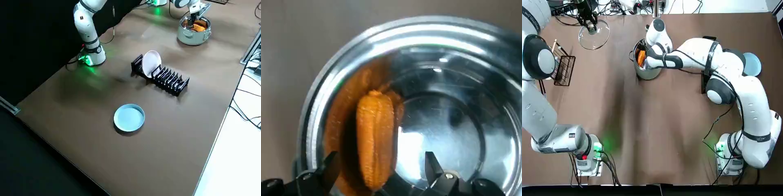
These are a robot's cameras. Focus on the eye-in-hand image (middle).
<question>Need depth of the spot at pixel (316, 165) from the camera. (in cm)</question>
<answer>The depth is 16.4 cm.</answer>
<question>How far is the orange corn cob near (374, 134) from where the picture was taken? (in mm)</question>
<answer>About 190 mm.</answer>
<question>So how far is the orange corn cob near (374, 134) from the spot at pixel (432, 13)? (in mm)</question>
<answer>~198 mm</answer>
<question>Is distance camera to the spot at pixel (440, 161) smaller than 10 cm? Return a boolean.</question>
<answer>False</answer>
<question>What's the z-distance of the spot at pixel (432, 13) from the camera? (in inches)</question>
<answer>9.5 in.</answer>
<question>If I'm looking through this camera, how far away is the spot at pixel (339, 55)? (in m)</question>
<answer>The camera is 0.149 m from the spot at pixel (339, 55).</answer>
